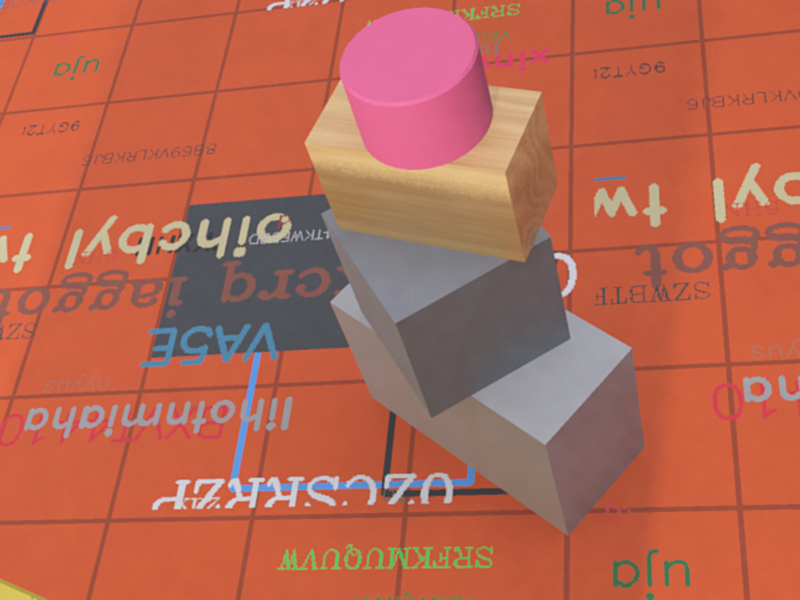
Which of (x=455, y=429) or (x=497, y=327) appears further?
(x=455, y=429)

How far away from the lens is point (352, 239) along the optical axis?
0.324m

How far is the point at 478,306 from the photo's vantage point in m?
0.315

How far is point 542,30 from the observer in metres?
0.504

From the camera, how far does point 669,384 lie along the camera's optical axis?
1.285 ft

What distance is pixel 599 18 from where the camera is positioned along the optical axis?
1.643 ft

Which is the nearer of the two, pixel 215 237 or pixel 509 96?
pixel 509 96

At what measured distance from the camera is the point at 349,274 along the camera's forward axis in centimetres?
34.5

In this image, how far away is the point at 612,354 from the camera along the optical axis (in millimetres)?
339

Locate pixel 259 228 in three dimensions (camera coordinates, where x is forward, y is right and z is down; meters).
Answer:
(0.472, -0.054, -0.027)

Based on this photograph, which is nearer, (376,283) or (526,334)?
(376,283)

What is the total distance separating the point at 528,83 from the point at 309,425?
0.551ft

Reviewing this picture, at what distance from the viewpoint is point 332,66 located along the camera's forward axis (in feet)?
1.704

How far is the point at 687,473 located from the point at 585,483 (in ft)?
0.115

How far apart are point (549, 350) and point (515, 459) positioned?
1.33 inches

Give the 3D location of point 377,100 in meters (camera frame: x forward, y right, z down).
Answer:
(0.273, -0.005, -0.044)

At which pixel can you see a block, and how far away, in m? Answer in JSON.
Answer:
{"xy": [453, 310], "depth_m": 0.312}

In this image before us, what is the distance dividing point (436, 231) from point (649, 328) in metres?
0.122
